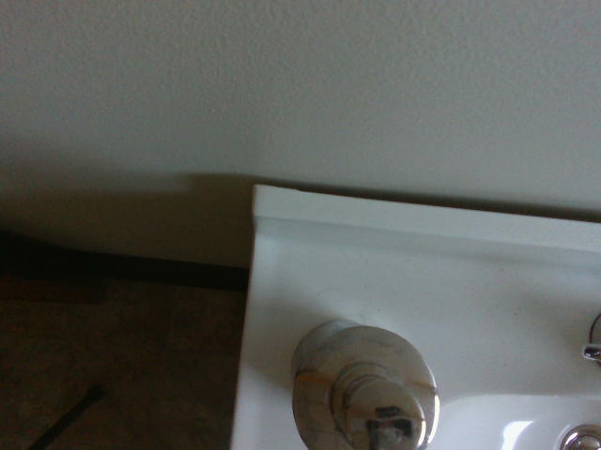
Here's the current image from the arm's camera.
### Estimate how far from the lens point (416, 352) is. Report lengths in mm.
253 millimetres

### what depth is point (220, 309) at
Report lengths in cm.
121.6 centimetres

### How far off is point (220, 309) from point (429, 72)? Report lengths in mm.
1066 millimetres

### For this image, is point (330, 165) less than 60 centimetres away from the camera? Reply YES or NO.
YES

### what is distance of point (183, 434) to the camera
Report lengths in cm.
118.8 centimetres

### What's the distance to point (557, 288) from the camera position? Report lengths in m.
0.388 metres

